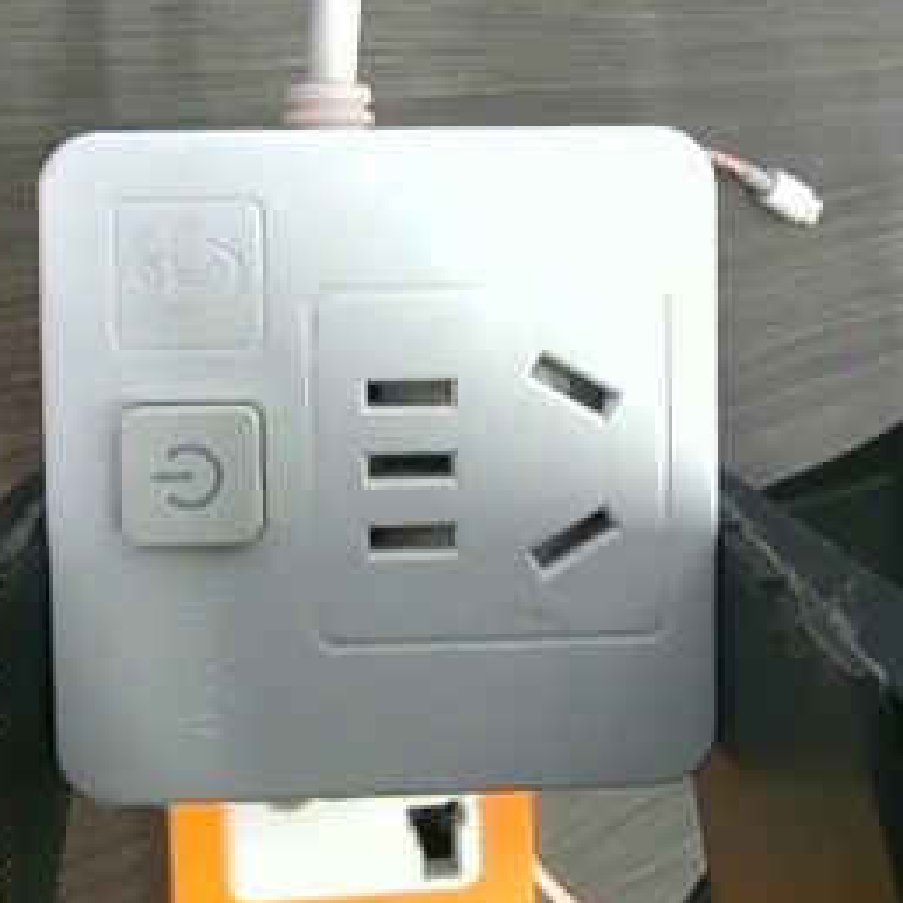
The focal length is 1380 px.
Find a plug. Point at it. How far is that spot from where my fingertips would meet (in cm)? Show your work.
Where the fingertips would meet: at (402, 498), depth: about 14.9 cm
Plug: at (379, 383), depth: about 11.6 cm
Forward = object depth - fingertip depth = 11.6 - 14.9 = -3.3 cm
Right of the fingertips: about -0.1 cm
Down from the fingertips: about -1.4 cm
Straight-line distance = sqrt(forward^2 + right^2 + down^2) = sqrt((-3.3)^2 + (-0.1)^2 + (-1.4)^2) = 3.6 cm
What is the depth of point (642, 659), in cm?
11.8
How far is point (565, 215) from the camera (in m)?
0.12
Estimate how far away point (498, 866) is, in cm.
18.3
